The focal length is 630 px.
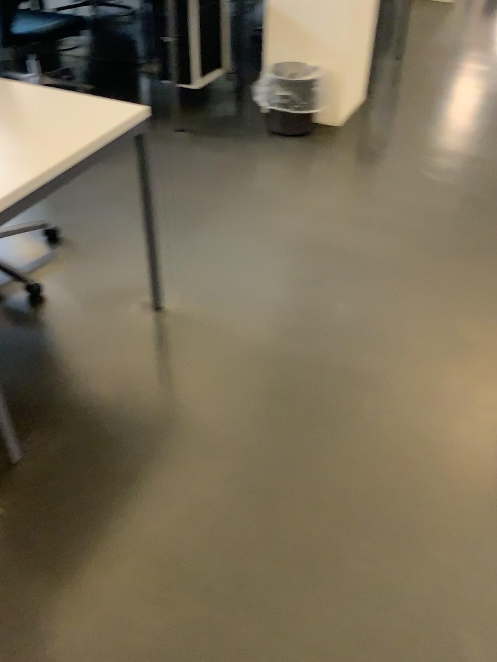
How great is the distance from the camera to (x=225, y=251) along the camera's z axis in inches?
101

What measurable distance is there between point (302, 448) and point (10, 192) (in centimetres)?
102

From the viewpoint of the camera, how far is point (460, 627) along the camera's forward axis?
142 centimetres

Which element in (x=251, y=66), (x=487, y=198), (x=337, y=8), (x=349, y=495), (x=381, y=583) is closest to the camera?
(x=381, y=583)

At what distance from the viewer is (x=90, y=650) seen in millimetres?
1360

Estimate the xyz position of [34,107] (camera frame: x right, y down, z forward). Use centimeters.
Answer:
(-63, -66, 183)

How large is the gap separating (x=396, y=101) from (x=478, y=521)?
298 cm

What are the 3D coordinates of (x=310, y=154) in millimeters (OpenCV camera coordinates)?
(327, -929, 3284)

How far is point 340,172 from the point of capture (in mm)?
3130

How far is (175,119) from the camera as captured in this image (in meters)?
3.64

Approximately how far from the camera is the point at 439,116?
3.70 metres

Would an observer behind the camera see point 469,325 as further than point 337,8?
No

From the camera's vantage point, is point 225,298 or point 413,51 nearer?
point 225,298

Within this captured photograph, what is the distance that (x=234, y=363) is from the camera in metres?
2.06

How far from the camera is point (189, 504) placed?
165 cm

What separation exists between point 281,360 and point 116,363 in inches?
21.2

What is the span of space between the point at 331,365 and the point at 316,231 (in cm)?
85

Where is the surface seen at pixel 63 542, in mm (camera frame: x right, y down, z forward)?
(-455, 520, 1552)

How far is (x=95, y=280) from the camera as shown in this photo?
2.40 metres

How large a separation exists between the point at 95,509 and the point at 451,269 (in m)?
1.65

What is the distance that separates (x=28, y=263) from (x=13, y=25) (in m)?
1.66

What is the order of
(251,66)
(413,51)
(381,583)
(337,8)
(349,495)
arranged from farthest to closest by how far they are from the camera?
(413,51)
(251,66)
(337,8)
(349,495)
(381,583)

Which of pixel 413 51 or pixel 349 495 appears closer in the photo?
pixel 349 495
